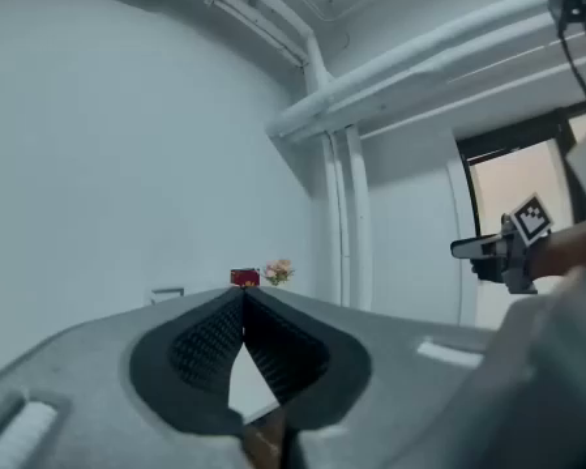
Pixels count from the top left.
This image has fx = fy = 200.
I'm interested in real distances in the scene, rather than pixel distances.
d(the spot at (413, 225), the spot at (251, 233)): 102 cm
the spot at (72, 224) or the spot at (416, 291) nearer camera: the spot at (72, 224)
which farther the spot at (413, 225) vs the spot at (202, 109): the spot at (413, 225)
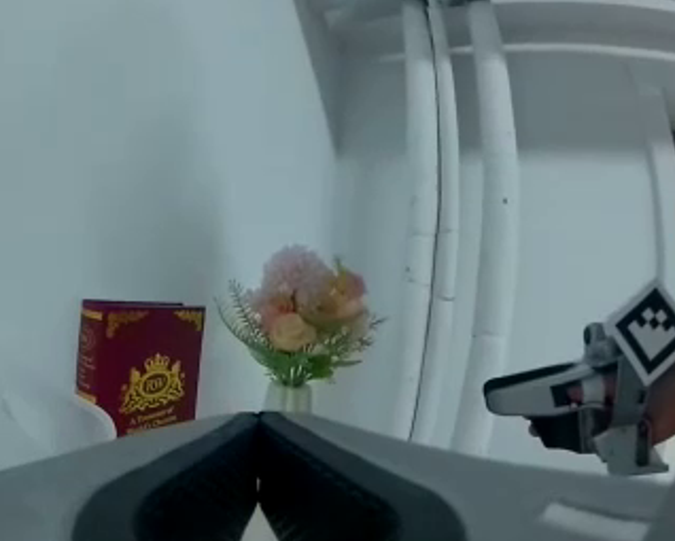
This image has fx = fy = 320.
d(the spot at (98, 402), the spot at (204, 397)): 25 cm
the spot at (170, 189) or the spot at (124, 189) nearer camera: the spot at (124, 189)
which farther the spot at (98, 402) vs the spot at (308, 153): the spot at (308, 153)
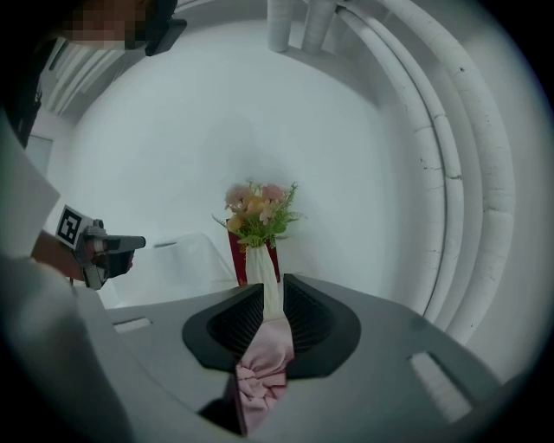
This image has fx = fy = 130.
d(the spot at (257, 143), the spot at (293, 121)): 18 cm
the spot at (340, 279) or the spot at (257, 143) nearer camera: the spot at (257, 143)
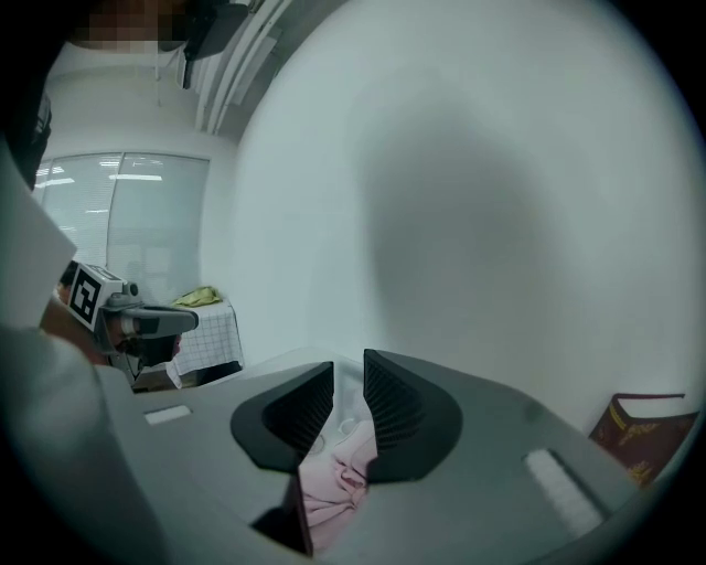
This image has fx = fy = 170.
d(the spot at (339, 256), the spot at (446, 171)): 22 cm
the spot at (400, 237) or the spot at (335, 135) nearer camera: the spot at (400, 237)
